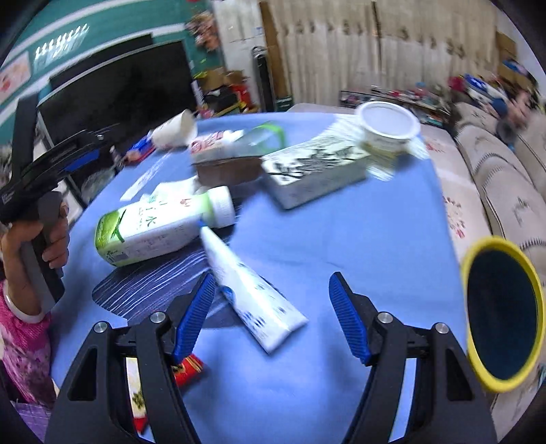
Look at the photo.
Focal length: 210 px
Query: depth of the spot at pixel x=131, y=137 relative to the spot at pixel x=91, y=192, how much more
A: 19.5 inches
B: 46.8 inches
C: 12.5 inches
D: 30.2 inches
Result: C
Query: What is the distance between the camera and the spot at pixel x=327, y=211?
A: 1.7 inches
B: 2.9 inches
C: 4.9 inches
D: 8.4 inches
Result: D
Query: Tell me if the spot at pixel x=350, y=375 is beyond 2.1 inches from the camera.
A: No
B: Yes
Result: B
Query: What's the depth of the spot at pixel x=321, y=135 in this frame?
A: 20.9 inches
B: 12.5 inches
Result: B
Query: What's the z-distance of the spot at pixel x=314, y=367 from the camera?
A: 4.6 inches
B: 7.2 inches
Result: A
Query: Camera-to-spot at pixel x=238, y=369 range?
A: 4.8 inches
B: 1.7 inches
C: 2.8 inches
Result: A
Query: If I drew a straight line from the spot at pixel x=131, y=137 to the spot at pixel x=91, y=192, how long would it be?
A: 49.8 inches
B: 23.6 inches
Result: B
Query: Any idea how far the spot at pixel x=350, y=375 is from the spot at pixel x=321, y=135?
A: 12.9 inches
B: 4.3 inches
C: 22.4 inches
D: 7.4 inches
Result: A
